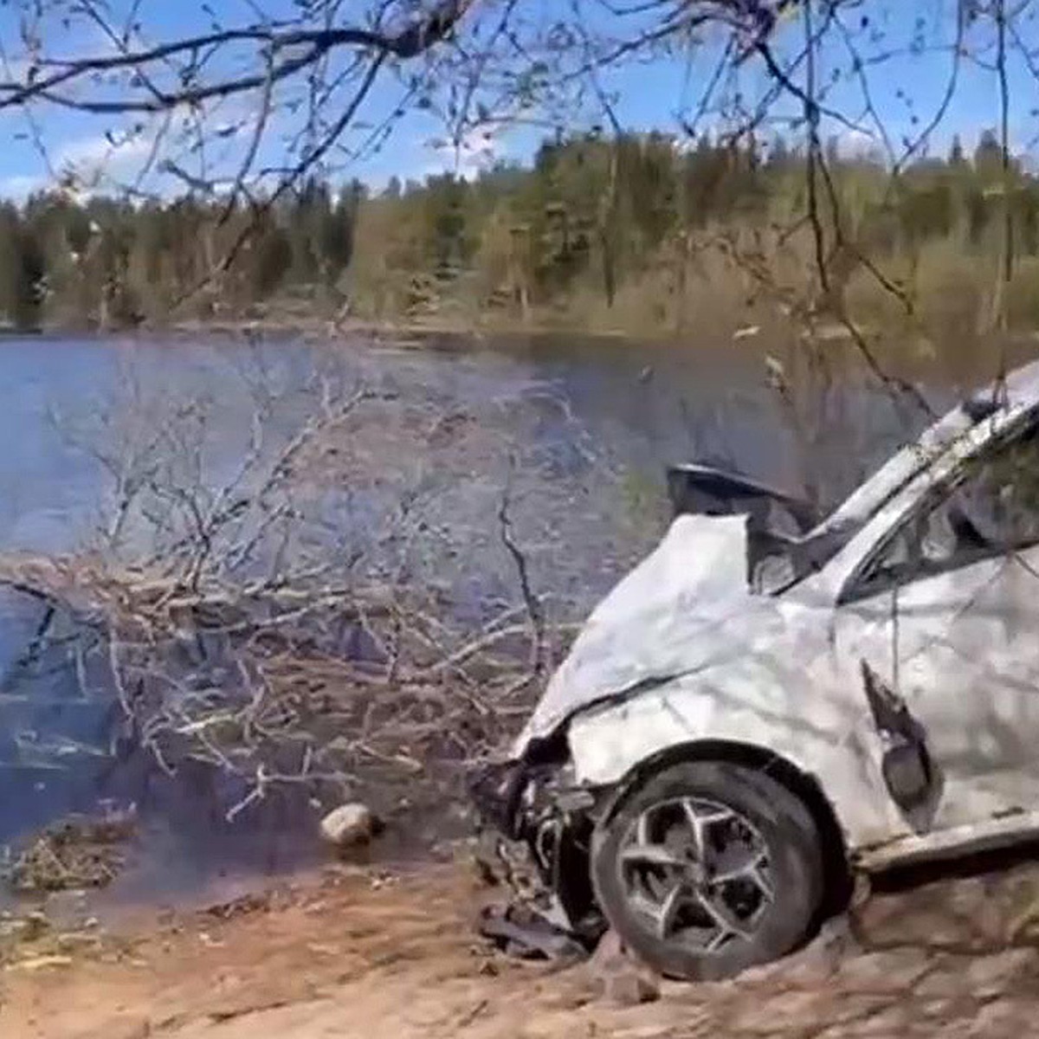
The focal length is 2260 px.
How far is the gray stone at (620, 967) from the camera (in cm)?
743.8
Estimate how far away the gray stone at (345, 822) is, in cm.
1205.5
